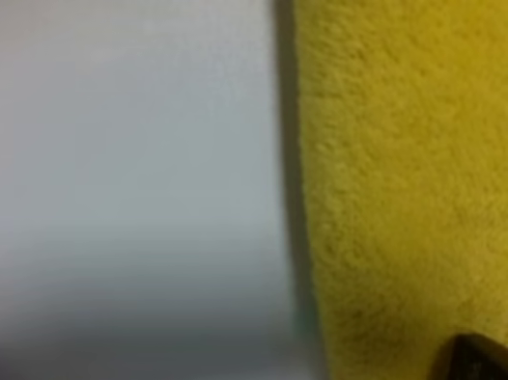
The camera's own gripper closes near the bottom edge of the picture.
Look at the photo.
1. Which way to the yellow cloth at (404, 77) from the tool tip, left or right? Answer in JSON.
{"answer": "right"}
